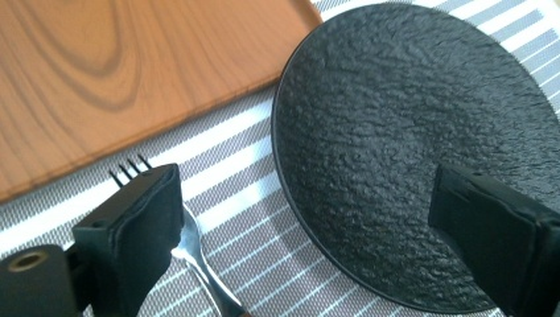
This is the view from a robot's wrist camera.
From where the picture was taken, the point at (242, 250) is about 17.0cm away.
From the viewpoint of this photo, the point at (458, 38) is 21.8cm away.
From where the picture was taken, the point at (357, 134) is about 19.3cm away.
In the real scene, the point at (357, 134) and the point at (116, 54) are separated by 16.8cm, point to point.
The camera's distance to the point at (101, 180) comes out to 16.7cm.
